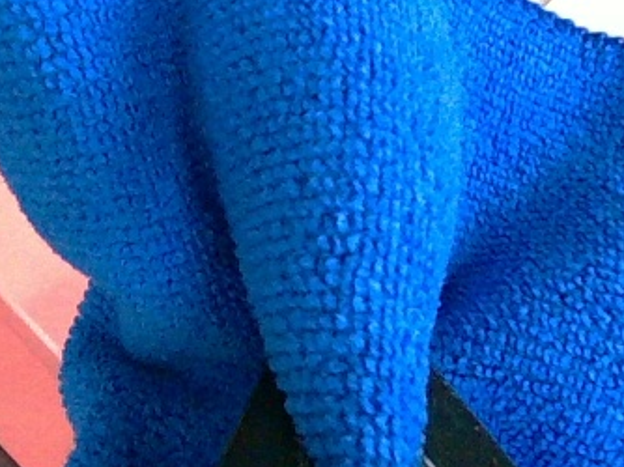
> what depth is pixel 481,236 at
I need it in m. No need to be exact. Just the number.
0.12
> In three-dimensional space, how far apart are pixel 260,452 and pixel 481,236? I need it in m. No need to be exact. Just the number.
0.06
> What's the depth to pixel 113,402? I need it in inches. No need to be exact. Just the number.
4
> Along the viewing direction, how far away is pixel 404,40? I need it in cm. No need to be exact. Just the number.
8
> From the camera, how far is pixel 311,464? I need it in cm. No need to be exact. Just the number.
7
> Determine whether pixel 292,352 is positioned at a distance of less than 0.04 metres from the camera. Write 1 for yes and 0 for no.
0
